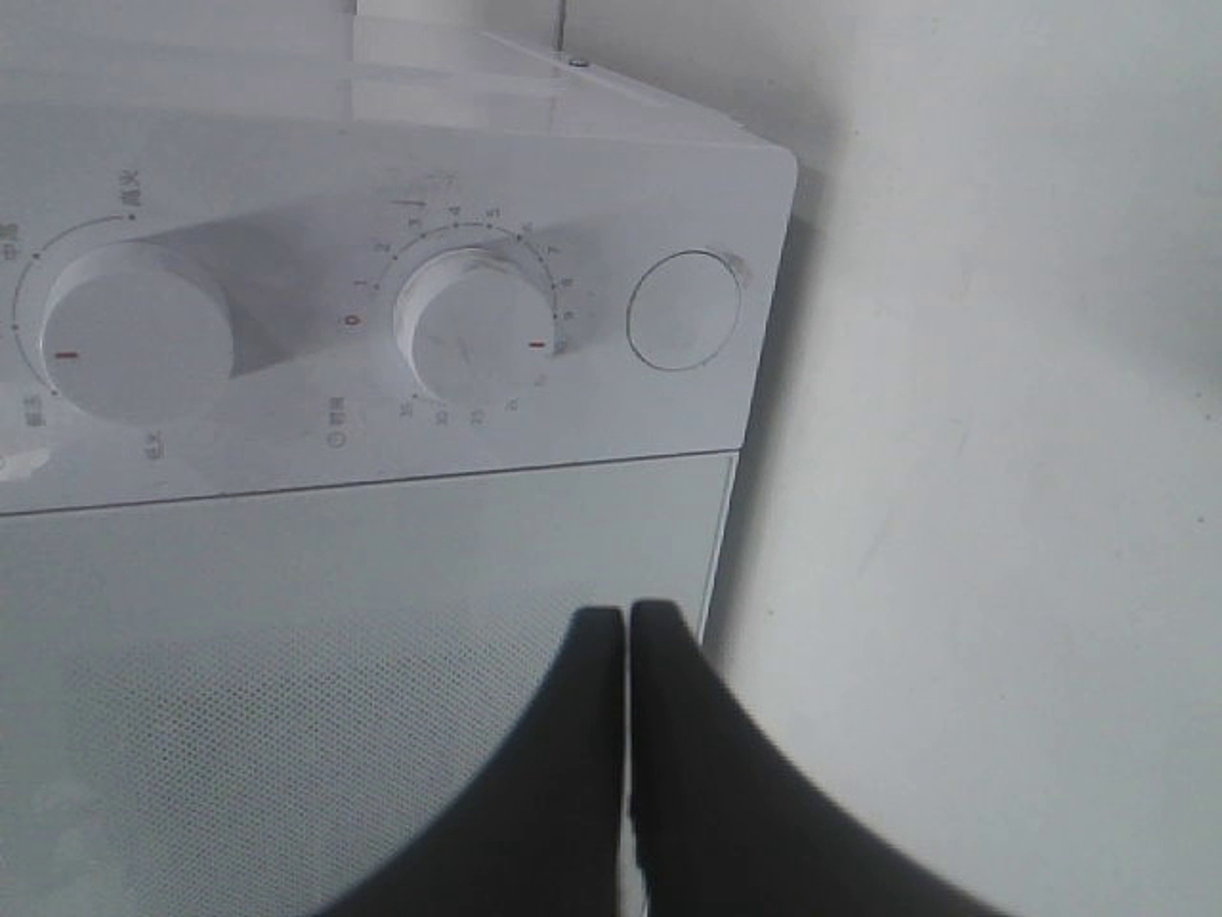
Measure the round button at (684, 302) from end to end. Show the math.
True span ≈ 3.4 cm
Edges: (684, 253), (684, 369)
Span in the image = 369 − 253 = 116 px
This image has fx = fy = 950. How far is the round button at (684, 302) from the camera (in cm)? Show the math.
Distance = focal length × true span / span in the image = 950 × 3.4 / 116 = 27.8 cm
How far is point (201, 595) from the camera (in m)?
0.253
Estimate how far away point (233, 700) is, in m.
0.272
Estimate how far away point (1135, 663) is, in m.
0.183
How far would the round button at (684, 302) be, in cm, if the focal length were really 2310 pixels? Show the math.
Distance = focal length × true span / span in the image = 2310 × 3.4 / 116 = 67.7 cm
